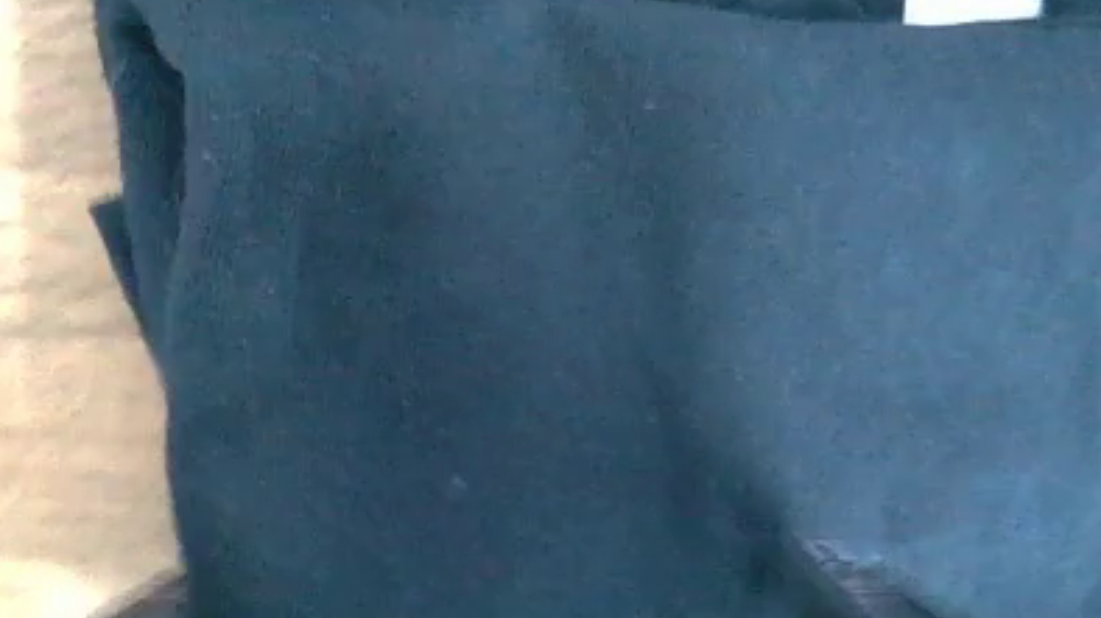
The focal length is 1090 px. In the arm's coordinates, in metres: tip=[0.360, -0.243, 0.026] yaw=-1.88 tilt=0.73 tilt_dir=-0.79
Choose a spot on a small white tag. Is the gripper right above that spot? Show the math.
Small white tag: at (973, 4)
Going straight down, the gripper lands at: (513, 550)
Error right in the image ≈ 0.071 m
Error up in the image ≈ 0.072 m
Image right, in the arm's axes = (cos(yaw), sin(yaw)) = (cos(-1.88), sin(-1.88)) = (-0.304, -0.953)
Image up, in the arm's axes = (-sin(yaw), cos(yaw)) = (0.953, -0.304)
Move = error right × image right + error up × image up = 0.071 × (-0.304, -0.953) + 0.072 × (0.953, -0.304) = (0.047, -0.090) m
Goal = tip + move = (0.360, -0.243) + (0.047, -0.090) = (0.407, -0.333) m
Distance to move = √(0.047² + (-0.090)²) = 0.102 m
Lined up (within 0.02 m)? 0.102 ≥ 0.02, so no
